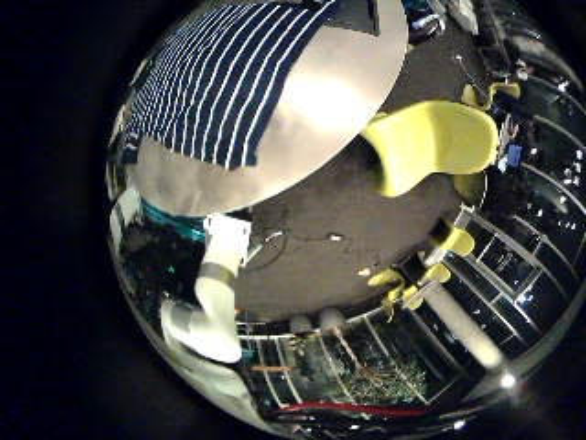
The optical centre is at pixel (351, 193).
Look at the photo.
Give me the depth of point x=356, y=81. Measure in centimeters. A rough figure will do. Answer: about 23 centimeters
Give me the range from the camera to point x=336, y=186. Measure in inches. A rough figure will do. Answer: about 46 inches
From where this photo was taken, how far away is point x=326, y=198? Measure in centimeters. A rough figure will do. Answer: about 118 centimeters
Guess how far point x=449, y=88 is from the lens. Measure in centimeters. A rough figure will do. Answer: about 116 centimeters
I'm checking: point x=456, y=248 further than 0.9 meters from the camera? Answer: yes
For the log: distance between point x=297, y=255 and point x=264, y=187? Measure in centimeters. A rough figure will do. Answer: about 133 centimeters
